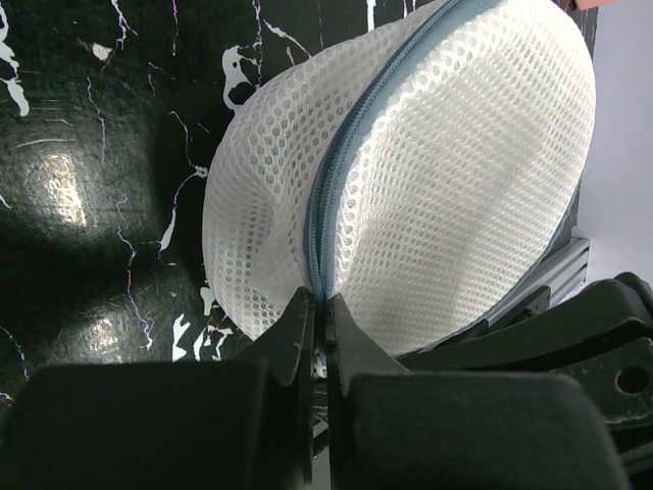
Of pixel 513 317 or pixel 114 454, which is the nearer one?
pixel 114 454

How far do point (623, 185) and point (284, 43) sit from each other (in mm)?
634

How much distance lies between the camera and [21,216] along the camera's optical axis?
0.137 metres

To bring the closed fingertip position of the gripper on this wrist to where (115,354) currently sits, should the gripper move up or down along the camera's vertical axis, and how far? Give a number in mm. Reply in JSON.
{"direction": "down", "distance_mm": 25}

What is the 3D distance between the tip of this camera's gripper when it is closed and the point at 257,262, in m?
0.031

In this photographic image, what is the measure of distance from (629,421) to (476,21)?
120 millimetres

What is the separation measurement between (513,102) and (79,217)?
0.567 ft

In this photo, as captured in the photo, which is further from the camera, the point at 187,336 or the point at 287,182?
the point at 187,336

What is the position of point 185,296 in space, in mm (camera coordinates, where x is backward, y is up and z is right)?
(-184, -22, -66)

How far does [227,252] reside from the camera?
16.3cm

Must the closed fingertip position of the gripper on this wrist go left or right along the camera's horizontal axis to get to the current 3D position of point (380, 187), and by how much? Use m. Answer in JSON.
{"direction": "right", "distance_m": 0.020}

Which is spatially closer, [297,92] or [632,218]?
[297,92]

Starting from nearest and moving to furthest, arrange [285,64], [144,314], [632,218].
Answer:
1. [144,314]
2. [285,64]
3. [632,218]

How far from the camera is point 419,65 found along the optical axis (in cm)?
12.0

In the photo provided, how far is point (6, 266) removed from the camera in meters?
0.136

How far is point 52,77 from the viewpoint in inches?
5.40

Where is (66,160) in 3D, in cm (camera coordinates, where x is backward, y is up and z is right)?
(-14.4, 3.2, -9.5)

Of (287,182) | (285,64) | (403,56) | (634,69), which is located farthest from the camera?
(634,69)

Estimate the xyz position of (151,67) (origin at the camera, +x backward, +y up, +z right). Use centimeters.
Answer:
(-15.9, 7.3, -7.1)

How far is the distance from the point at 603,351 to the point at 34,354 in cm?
19.5

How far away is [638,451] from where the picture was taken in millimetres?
105

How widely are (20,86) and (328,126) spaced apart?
104 millimetres

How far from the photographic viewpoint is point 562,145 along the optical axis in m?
0.182

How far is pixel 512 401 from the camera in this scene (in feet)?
0.108

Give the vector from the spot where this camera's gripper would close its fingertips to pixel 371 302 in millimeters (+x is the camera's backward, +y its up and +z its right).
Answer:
(-23, -4, 21)

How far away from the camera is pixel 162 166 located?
168 millimetres

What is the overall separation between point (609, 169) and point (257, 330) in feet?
2.190
